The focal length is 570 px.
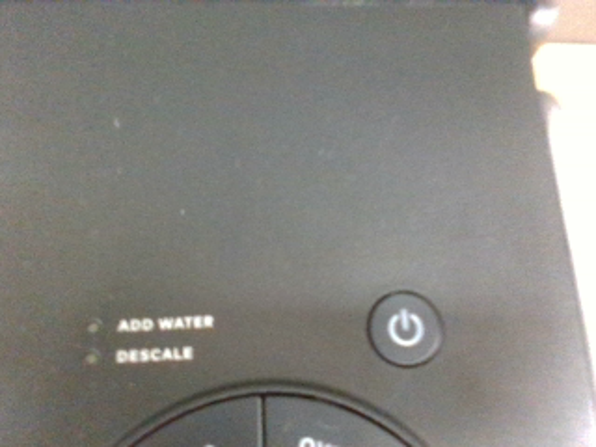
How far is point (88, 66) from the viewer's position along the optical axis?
104 mm

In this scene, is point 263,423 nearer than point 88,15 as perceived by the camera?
Yes

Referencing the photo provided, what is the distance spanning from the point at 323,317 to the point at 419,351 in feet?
0.054

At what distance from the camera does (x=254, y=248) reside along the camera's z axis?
9.6 cm

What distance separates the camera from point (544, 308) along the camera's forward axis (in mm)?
97

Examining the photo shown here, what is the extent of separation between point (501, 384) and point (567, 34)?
459 mm

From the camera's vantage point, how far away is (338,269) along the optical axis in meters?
0.096

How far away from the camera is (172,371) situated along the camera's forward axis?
0.090 metres

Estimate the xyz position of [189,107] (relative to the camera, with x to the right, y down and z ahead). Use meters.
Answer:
(-0.021, -0.021, 0.103)

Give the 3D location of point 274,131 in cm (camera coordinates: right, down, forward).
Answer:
(-0.6, -1.7, 10.3)

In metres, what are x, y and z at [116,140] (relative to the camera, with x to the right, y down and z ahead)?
(-0.033, -0.014, 0.100)

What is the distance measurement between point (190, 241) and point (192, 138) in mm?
19

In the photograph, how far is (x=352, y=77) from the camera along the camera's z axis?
0.352ft

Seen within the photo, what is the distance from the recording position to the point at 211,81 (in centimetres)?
10.5

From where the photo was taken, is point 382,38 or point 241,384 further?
point 382,38

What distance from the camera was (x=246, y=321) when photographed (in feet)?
0.304

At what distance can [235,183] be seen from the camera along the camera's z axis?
9.9 cm

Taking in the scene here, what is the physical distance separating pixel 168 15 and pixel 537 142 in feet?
0.239

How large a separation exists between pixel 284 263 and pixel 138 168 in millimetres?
30
